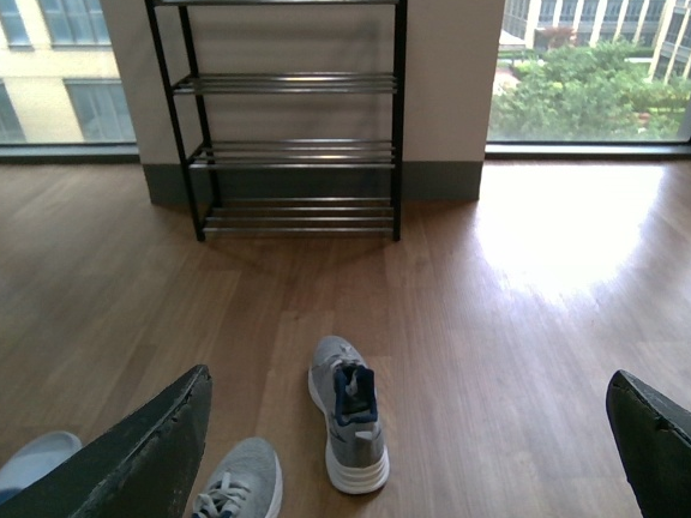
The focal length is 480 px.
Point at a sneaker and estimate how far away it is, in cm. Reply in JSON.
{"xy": [342, 390], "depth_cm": 57.5}
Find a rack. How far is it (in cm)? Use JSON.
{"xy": [230, 215], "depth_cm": 124.8}
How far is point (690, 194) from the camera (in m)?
1.329
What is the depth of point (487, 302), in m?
0.938
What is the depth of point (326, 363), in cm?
68.0
